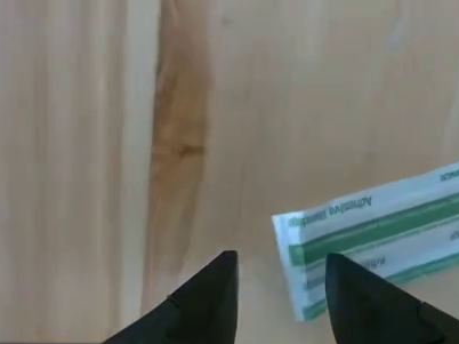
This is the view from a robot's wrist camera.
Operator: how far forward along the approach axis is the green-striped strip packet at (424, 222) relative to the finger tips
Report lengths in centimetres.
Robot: Approximately 1.2 centimetres.
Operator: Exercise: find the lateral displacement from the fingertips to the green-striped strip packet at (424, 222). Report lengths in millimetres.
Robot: Roughly 43 millimetres to the right.
